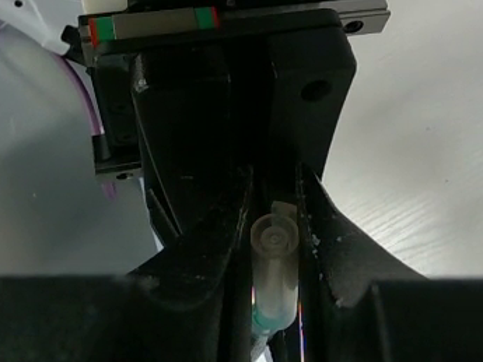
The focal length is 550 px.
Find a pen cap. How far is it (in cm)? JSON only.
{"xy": [273, 257], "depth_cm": 12.7}
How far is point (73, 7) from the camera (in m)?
0.387
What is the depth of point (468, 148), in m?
0.393
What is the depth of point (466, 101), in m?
0.405
